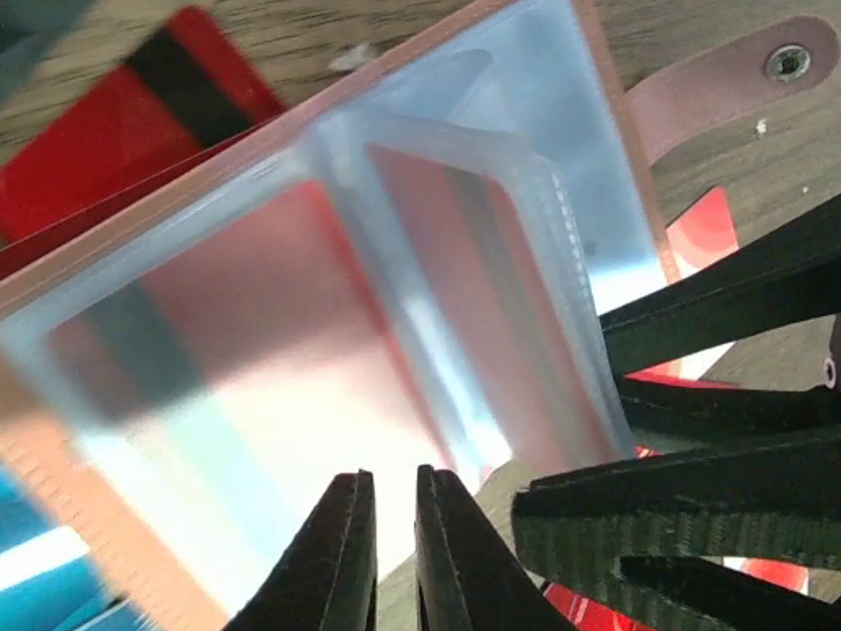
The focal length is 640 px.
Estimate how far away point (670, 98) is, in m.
0.174
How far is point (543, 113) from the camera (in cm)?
15.2
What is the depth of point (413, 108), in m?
0.134
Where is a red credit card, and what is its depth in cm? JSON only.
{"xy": [184, 95], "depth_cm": 11.7}
